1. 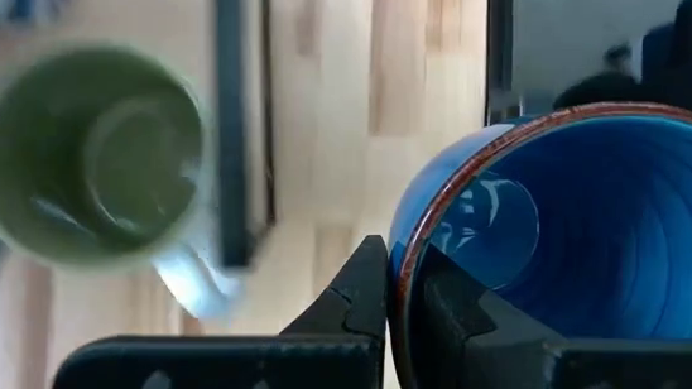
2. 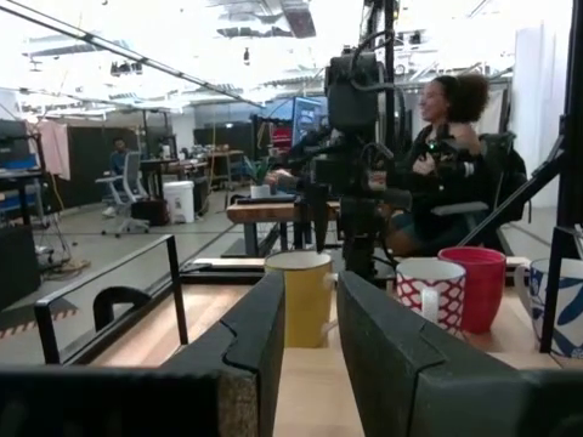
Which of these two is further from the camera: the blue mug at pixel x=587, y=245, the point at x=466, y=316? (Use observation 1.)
The blue mug at pixel x=587, y=245 is the more distant one.
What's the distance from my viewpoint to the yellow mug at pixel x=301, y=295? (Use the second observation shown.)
Looks like 495mm.
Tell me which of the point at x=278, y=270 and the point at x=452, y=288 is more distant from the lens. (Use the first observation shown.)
The point at x=278, y=270 is further away.
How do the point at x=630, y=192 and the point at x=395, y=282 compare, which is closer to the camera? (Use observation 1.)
The point at x=395, y=282 is closest.
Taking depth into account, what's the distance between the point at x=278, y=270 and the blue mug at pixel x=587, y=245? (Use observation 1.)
About 215mm.
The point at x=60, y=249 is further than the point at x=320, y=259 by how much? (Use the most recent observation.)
About 4176mm further away.
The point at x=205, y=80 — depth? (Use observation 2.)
That's 5507mm.
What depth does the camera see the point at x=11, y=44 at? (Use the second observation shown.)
Depth: 4969mm.
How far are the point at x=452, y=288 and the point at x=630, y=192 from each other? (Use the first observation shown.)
My estimate is 77mm.
